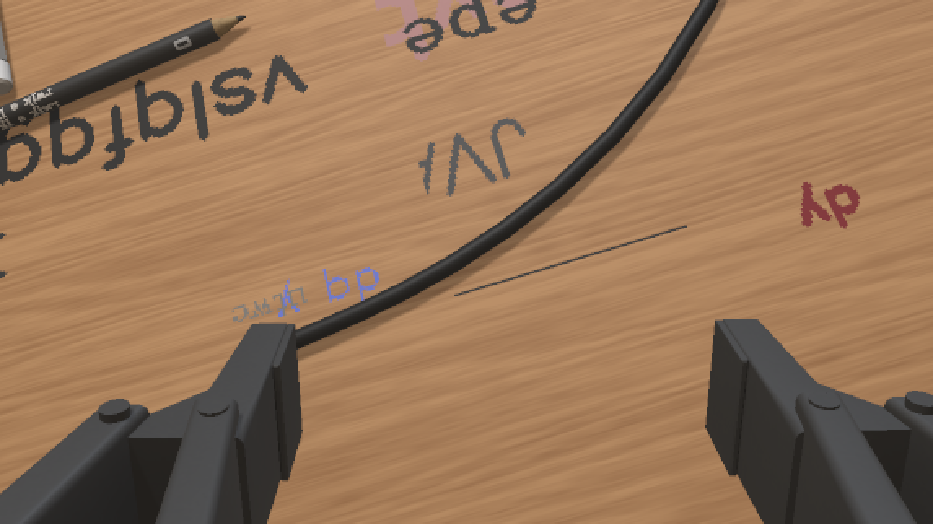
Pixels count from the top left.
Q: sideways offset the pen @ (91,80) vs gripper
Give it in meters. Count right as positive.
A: -0.123
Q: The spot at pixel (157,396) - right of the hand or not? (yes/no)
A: No
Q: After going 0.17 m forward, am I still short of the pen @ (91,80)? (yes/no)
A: No
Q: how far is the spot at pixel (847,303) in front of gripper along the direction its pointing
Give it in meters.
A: 0.048
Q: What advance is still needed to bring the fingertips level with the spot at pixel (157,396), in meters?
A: 0.058
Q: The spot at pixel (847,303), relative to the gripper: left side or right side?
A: right
